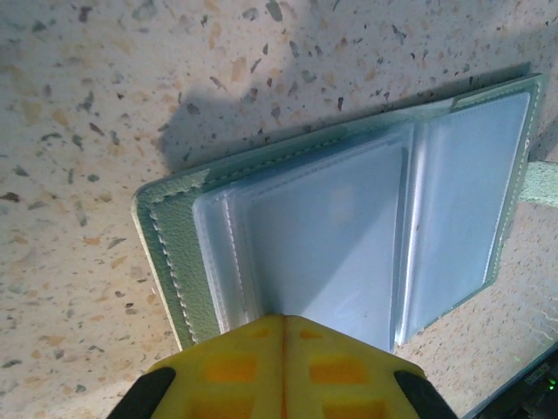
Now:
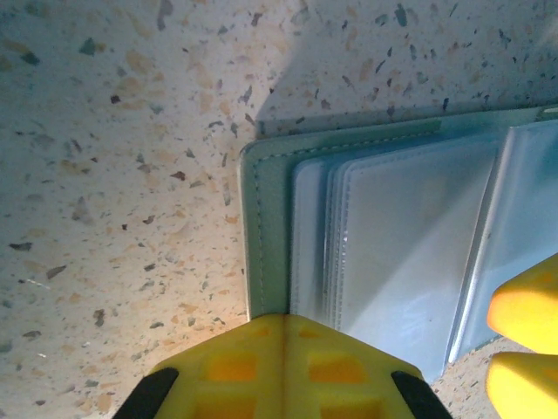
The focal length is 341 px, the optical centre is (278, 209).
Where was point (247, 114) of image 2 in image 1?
[92, 124]
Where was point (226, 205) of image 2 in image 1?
[82, 225]
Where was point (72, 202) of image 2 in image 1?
out of view
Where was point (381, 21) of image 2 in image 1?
[250, 15]
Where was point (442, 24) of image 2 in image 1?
[325, 18]
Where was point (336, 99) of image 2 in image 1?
[206, 103]
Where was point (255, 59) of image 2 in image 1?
[92, 61]
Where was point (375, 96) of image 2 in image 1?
[254, 97]
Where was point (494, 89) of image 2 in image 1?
[394, 86]
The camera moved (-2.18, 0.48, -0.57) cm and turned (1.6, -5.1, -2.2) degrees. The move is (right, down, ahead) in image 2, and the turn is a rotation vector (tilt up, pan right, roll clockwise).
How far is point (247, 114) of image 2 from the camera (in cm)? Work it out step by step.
In image 1: (92, 124)
Lens distortion: small
Without the rotation = (92, 124) rotated by (-1.6, 5.1, 2.2) degrees = (134, 131)
Disparity in x = 134 - 247 = -113 px
Pixels from centre = 134 - 278 = -144 px
Depth = (focal length * move right - pixels from centre * move ahead) / disparity = (341 * (-2.18) - (-144) * (-0.57)) / (-113) = (-743.38 - 82.08) / (-113) = -825.46 / (-113) = 7.3 cm
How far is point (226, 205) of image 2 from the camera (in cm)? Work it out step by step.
In image 1: (82, 225)
Lens distortion: small
Without the rotation = (82, 225) rotated by (-1.6, 5.1, 2.2) degrees = (120, 227)
Disparity in x = 120 - 226 = -106 px
Pixels from centre = 120 - 278 = -158 px
Depth = (focal length * move right - pixels from centre * move ahead) / disparity = (341 * (-2.18) - (-158) * (-0.57)) / (-106) = (-743.38 - 90.06) / (-106) = -833.44 / (-106) = 7.9 cm
